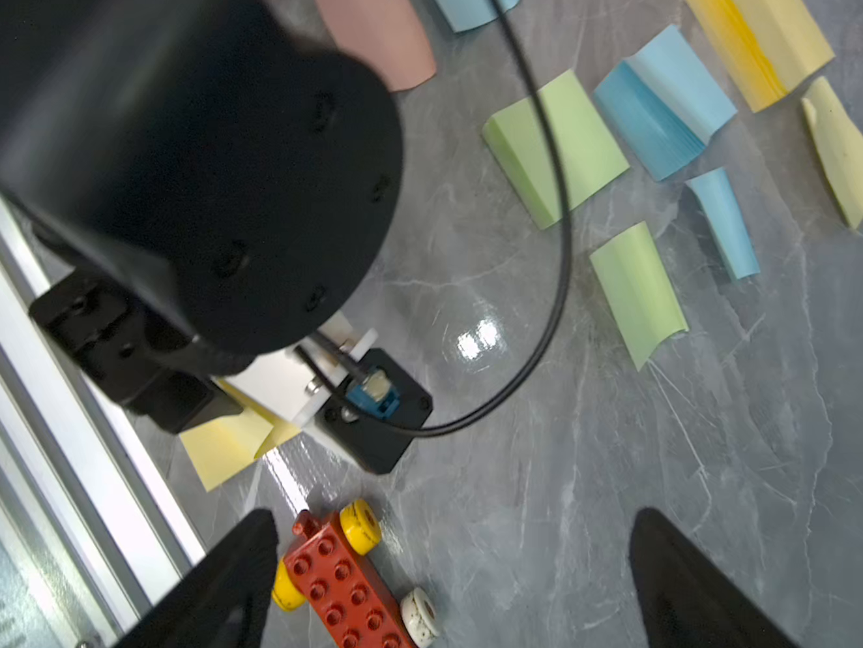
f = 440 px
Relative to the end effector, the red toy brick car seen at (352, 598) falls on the left.
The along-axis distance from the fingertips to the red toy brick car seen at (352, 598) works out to 0.084 m.
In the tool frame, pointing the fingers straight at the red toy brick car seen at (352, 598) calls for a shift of 0.059 m to the left and 0.172 m down.
